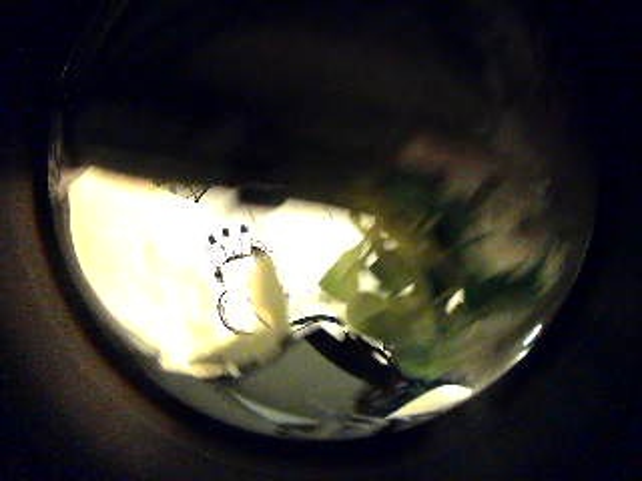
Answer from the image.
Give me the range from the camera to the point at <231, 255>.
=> Its depth is about 294mm.
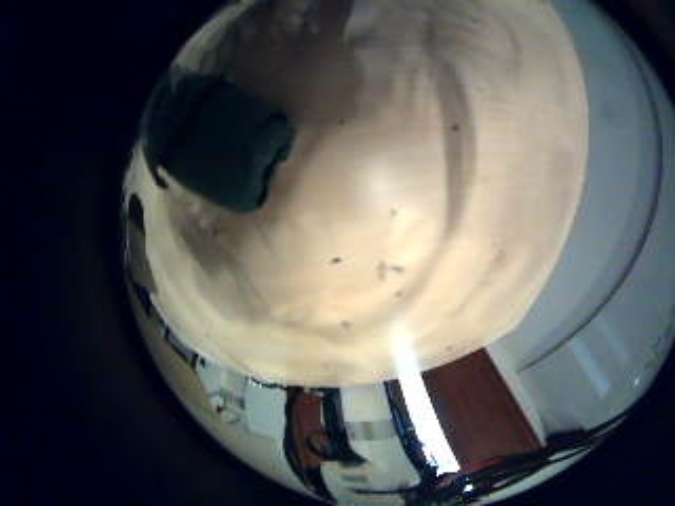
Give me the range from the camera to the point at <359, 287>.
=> Its depth is about 78mm.
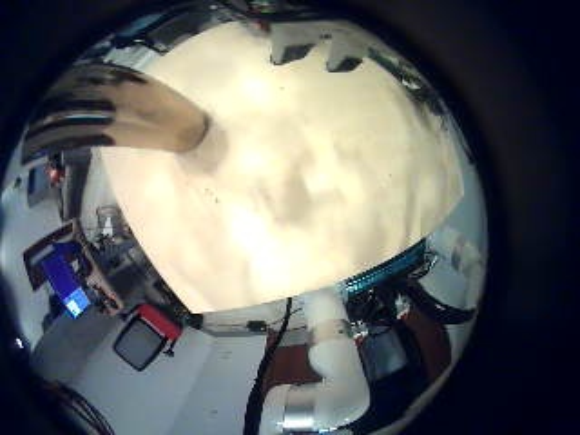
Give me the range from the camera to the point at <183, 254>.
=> Its depth is about 332mm.
